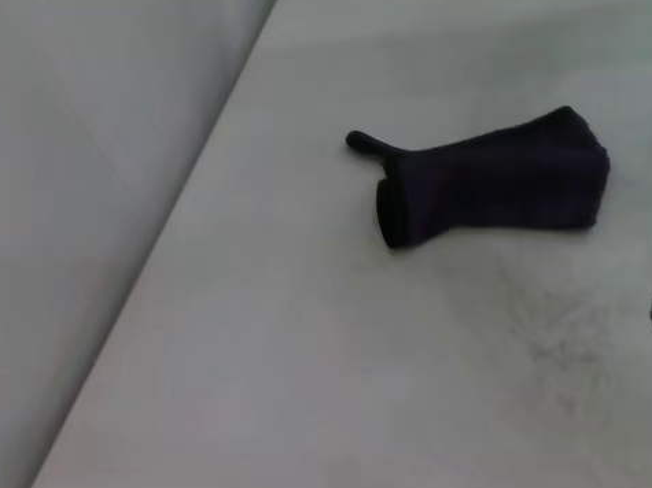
For this image, determine the depth of the spot at (629, 95). In inches, please. Answer in JSON.
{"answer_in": 19.4}
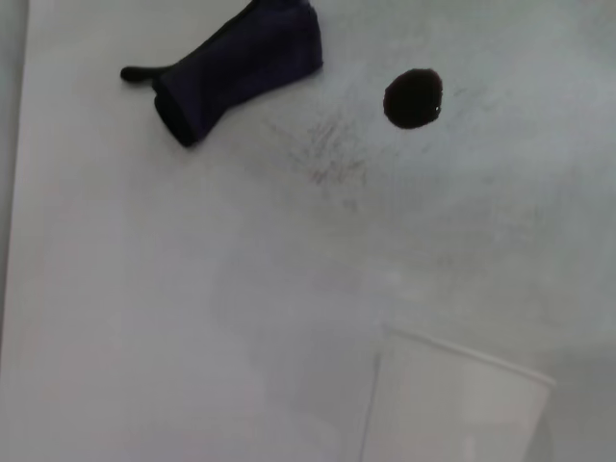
For this image, determine the depth of the cup at (452, 405). In inches, please. Answer in JSON.
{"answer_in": 10.6}
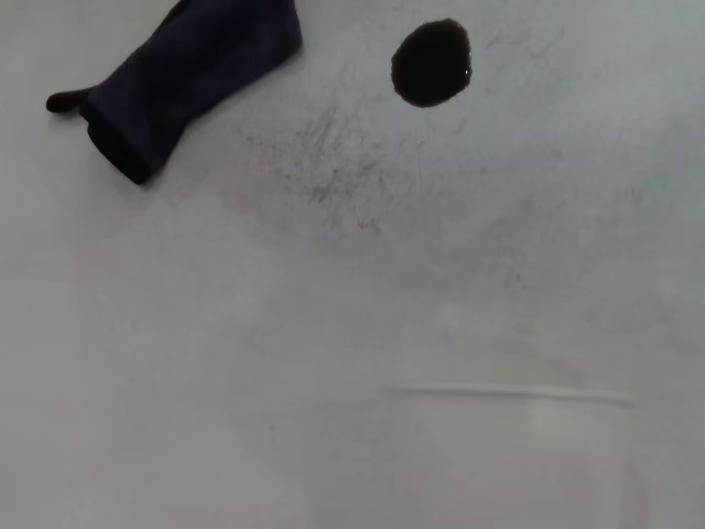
For this image, determine the depth of the rag at (188, 66). In inches, please. Answer in JSON.
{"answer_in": 12.6}
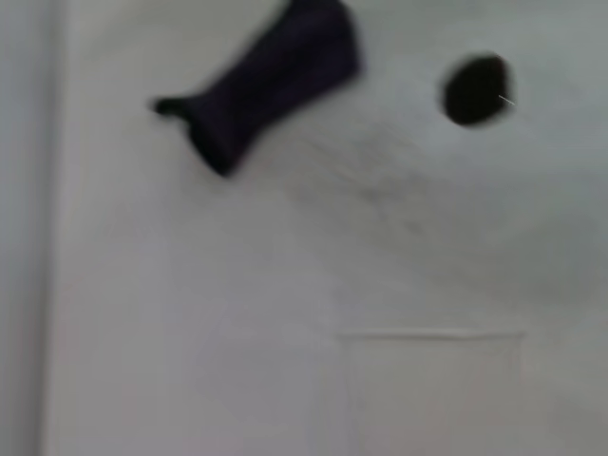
For this image, determine the depth of the spot at (245, 307). In inches, please. Answer in JSON.
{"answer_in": 11.8}
